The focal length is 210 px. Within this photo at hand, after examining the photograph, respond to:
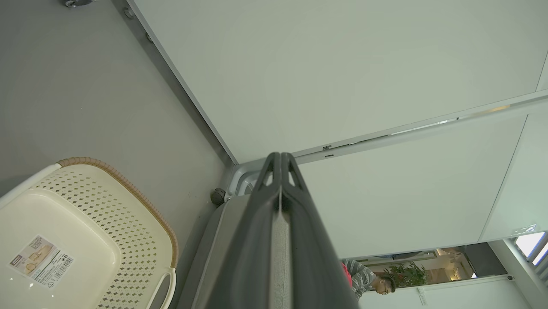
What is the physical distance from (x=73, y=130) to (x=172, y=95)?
36.9cm

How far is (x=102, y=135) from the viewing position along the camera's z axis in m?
0.502

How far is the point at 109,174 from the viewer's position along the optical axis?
0.359 m

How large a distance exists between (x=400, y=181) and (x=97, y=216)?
1087 millimetres

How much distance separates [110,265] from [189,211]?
28.1cm

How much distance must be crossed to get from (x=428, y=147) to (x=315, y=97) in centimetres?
51.4

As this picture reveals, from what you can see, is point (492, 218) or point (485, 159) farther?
point (492, 218)

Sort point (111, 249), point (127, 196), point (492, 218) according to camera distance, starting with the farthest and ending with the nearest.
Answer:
point (492, 218) > point (111, 249) > point (127, 196)

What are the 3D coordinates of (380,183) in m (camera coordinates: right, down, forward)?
(0.494, 0.163, 0.976)

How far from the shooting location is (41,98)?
1.302 ft

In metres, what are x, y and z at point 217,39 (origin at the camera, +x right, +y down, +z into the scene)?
(-0.173, -0.333, 0.632)

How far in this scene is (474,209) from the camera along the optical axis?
1047mm

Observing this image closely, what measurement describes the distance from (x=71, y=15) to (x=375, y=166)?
110.9cm

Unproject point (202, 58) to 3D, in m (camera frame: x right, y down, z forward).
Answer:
(-0.232, -0.291, 0.671)

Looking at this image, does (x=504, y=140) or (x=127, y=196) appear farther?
(x=504, y=140)

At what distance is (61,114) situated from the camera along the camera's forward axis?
42.7 centimetres

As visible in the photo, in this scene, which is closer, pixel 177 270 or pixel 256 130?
pixel 177 270

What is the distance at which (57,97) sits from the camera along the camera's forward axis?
424mm

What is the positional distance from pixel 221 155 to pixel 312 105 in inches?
19.01

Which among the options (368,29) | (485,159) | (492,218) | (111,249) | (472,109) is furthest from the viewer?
(492,218)

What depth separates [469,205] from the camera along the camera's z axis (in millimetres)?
1030

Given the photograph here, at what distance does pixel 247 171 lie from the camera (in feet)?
3.163

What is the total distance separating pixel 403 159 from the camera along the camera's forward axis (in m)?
0.876
